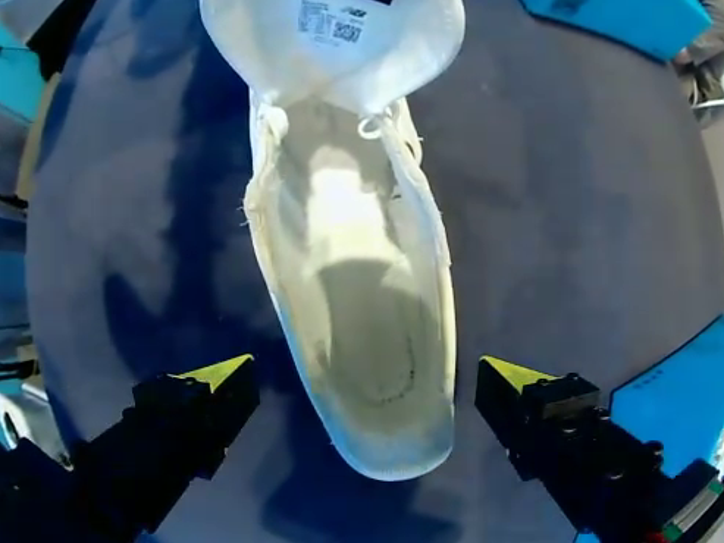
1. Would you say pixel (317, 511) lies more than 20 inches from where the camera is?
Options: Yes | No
No
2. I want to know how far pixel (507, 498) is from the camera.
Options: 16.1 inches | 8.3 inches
8.3 inches
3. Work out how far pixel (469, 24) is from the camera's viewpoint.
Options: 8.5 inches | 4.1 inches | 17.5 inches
8.5 inches
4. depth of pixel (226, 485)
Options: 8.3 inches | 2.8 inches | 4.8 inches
8.3 inches
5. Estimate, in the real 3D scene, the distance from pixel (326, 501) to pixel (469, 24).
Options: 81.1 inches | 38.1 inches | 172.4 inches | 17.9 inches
17.9 inches
